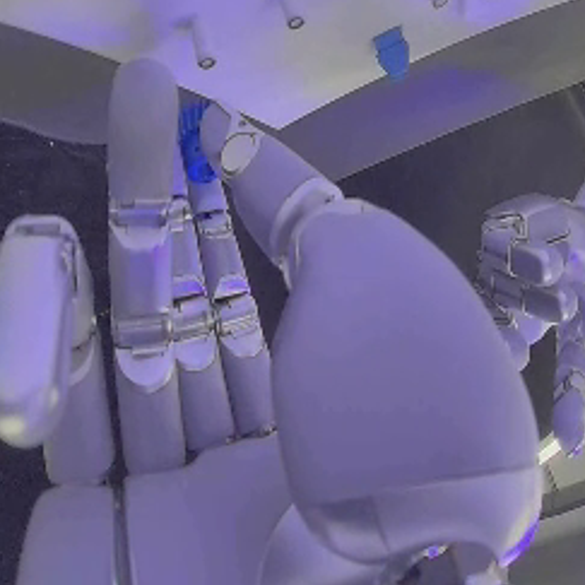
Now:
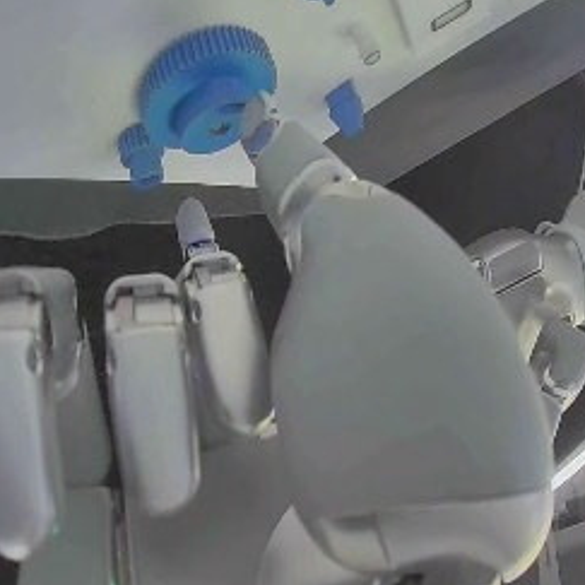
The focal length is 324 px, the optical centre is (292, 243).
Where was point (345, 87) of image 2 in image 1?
[394, 33]
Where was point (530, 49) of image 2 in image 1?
[550, 44]
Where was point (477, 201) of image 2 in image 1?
[471, 189]
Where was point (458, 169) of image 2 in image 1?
[456, 156]
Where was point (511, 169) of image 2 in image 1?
[507, 164]
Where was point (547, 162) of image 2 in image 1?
[541, 162]
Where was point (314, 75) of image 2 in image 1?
[375, 11]
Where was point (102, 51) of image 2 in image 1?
out of view
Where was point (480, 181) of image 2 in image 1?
[476, 171]
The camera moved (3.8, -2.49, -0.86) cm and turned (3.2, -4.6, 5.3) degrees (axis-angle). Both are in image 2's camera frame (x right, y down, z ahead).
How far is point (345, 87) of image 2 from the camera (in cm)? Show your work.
Same point in image 1: (394, 33)
Lens distortion: too large to triangulate
Depth by eye ≈ 19.0 cm
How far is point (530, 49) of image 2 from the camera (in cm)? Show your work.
Same point in image 1: (550, 44)
Lens distortion: too large to triangulate
Depth by eye ≈ 25.1 cm
